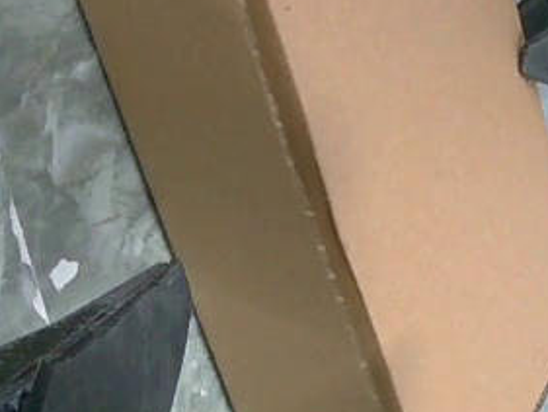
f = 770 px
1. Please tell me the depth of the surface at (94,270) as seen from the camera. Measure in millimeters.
216 mm.
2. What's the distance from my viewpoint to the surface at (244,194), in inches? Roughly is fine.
8 in.
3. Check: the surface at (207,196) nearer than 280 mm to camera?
Yep.
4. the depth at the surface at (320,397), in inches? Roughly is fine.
9 in.
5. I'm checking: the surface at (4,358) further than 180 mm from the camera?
Nope.
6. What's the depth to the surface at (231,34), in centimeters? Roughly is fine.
19 cm.
